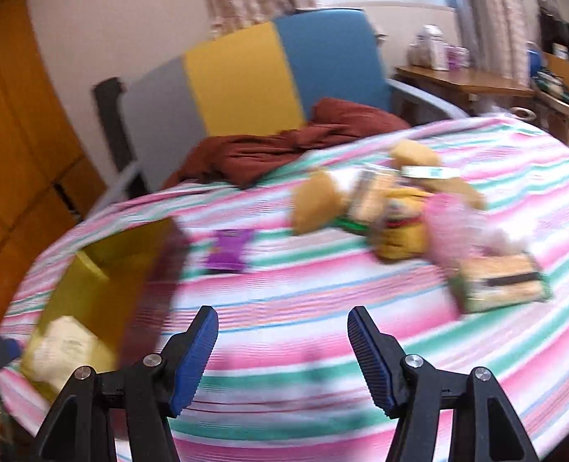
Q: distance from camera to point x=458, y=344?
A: 15.2 cm.
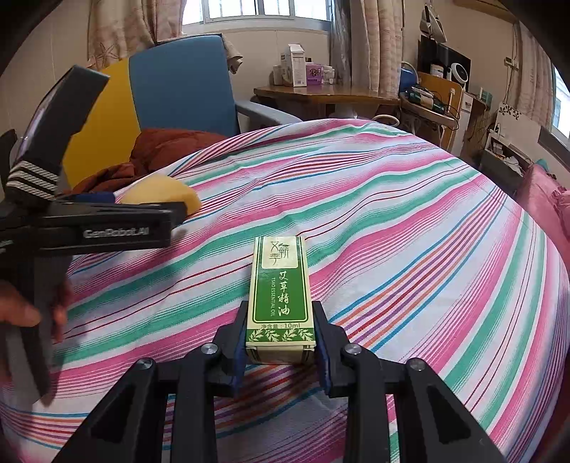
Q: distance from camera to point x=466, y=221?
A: 17.4 cm.
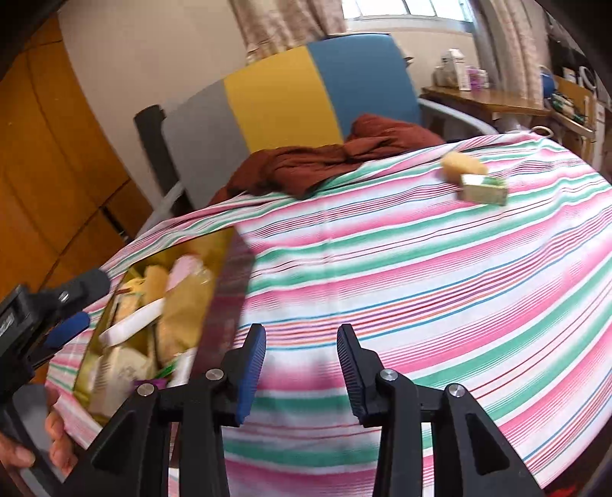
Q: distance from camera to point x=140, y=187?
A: 121.7 cm.
